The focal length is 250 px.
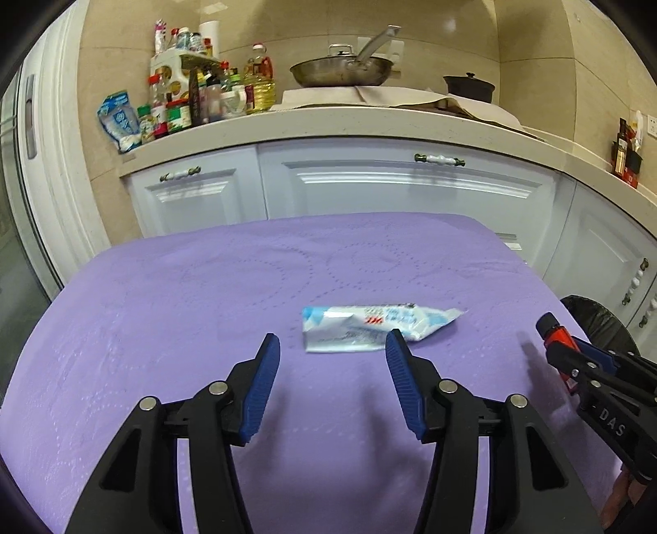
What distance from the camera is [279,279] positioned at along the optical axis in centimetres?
26.7

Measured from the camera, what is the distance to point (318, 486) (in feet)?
0.359

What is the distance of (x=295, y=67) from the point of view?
0.543m

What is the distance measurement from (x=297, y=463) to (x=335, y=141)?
1.699 feet

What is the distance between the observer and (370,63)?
484mm

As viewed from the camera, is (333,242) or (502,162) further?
(502,162)

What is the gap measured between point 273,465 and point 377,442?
2.63 inches

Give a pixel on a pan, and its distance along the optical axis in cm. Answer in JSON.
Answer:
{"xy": [341, 70], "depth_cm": 49.9}

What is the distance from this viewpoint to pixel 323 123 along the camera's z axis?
0.430 m

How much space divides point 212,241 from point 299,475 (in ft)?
1.078

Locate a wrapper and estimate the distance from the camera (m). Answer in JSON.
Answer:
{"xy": [370, 329], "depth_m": 0.181}

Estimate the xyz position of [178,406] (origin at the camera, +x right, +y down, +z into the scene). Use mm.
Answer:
(-55, 46, 69)

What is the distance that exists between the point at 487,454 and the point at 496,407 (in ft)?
0.311

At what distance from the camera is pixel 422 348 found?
18.8 cm

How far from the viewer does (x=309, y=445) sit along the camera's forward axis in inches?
5.21

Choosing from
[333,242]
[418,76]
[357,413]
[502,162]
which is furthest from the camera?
[418,76]

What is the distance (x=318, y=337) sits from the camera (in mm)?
185

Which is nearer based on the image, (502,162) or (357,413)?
(357,413)

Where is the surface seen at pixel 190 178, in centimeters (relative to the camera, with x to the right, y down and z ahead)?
(-33.9, -23.4, 50.0)
